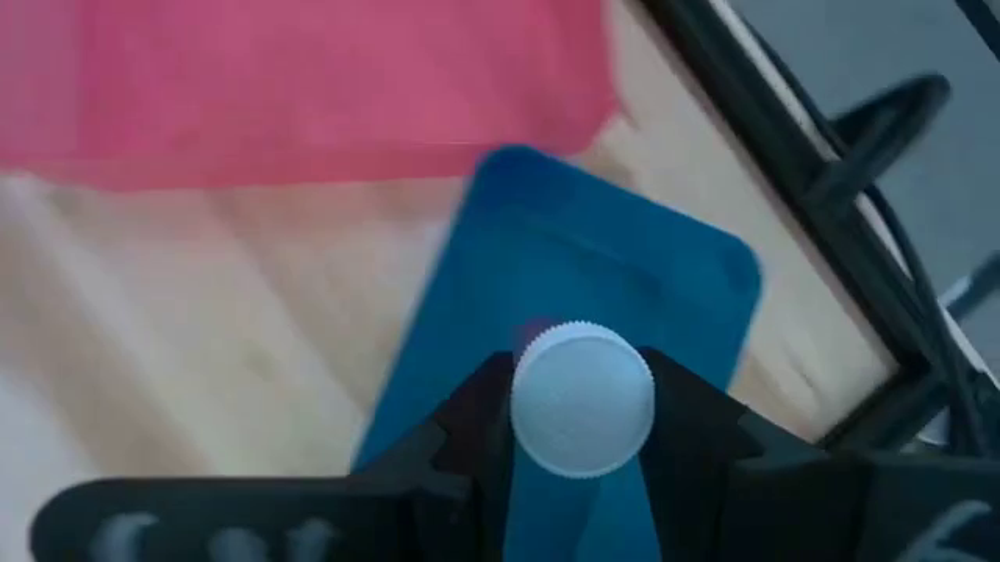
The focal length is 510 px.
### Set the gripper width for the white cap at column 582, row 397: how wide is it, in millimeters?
Around 23 mm, I'd say.

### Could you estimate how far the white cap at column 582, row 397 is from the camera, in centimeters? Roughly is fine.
Roughly 8 cm.

